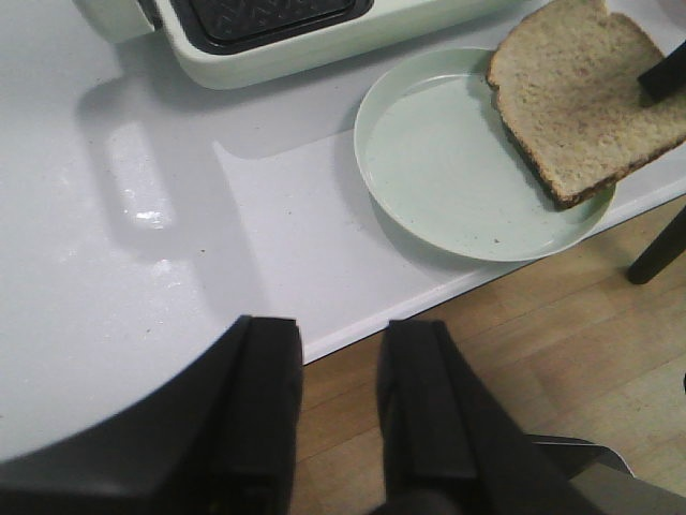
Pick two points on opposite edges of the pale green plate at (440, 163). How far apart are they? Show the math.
Physical span ≈ 17.3 cm
Edges: (386, 74), (548, 253)
Apparent span = sqrt((548 - 386)^2 + (253 - 74)^2) = 241 px
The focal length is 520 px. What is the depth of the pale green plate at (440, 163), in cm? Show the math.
Distance from the camera = focal length * physical span / apparent span = 520 * 17.3 / 241 = 37.3 cm
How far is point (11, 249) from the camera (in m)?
0.337
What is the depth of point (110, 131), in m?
0.384
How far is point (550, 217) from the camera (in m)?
0.358
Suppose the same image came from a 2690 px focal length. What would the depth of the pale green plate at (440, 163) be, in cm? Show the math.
Distance from the camera = focal length * physical span / apparent span = 2690 * 17.3 / 241 = 193.1 cm
